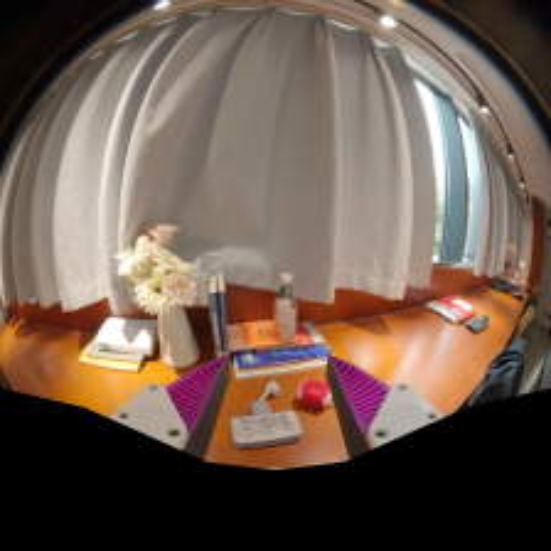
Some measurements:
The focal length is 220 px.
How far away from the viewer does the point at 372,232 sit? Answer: 0.688 meters
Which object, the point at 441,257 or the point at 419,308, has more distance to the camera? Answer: The point at 441,257
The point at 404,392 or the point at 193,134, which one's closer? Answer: The point at 404,392
